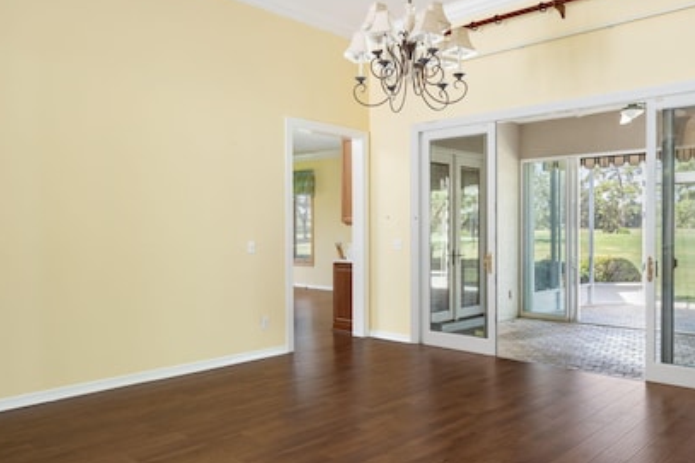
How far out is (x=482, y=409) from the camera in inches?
154

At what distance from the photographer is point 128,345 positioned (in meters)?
4.98

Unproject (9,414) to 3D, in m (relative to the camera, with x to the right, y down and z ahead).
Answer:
(-2.43, 1.33, 4.27)

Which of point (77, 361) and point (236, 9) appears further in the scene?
point (236, 9)

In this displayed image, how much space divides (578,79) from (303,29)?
121 inches

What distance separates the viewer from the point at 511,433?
3.41 m

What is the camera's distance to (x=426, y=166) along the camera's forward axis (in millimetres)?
6287

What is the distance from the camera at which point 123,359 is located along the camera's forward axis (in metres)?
4.95

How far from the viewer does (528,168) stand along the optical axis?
325 inches

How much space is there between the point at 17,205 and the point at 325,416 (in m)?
2.80

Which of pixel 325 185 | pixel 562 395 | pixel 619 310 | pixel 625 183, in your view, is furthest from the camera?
pixel 325 185

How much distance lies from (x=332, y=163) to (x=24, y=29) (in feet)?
28.0

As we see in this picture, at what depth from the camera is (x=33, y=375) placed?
4494 millimetres

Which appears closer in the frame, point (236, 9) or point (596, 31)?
point (596, 31)

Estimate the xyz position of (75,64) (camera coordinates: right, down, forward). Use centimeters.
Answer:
(-216, -135, 471)

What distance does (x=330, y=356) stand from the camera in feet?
19.3

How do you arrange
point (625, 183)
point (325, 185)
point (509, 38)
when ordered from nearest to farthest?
point (509, 38) → point (625, 183) → point (325, 185)

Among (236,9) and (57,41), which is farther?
(236,9)

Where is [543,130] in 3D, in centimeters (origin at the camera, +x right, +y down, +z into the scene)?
(304, -156, 804)

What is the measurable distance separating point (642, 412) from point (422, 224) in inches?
129

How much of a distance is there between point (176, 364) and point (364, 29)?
11.5ft

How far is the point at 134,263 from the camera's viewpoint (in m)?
5.00

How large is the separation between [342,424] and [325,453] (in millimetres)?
488
